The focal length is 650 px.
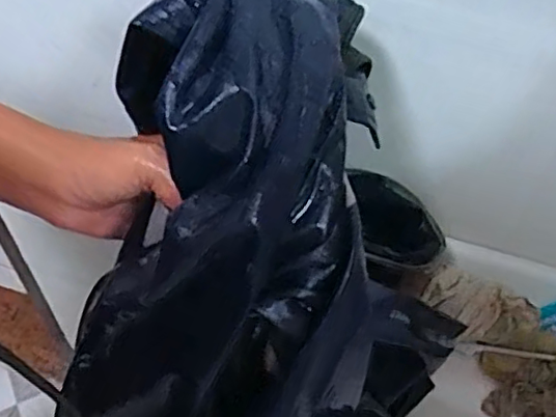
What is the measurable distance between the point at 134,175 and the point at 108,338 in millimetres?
89

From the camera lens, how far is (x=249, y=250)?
0.315 metres

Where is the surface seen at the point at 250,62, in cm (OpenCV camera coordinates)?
(-1.3, -7.2, 32.9)

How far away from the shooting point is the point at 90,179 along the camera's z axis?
37.2 cm

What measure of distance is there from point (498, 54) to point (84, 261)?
685 millimetres

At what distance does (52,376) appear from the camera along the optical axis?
1.415 metres

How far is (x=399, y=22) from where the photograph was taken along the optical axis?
0.470 m

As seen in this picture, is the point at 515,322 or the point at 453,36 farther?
the point at 515,322

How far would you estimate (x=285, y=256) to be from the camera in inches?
13.13

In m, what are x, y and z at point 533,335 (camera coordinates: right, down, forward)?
(0.240, 0.119, 0.584)

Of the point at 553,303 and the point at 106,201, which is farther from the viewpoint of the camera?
the point at 553,303

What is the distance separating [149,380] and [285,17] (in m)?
0.209

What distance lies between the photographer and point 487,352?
584 mm

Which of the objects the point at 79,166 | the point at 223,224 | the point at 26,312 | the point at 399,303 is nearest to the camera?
the point at 223,224

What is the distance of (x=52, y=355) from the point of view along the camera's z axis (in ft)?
4.804

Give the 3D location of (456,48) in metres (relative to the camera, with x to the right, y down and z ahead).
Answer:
(0.133, -0.119, 0.477)

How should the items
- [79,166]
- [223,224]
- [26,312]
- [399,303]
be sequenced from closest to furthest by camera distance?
1. [223,224]
2. [79,166]
3. [399,303]
4. [26,312]

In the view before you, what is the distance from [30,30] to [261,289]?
14.80 inches

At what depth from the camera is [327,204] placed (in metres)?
0.338

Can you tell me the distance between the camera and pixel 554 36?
17.59 inches

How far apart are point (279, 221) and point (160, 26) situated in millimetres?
131

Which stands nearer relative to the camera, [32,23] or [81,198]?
[81,198]

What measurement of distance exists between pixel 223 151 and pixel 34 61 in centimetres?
34.5
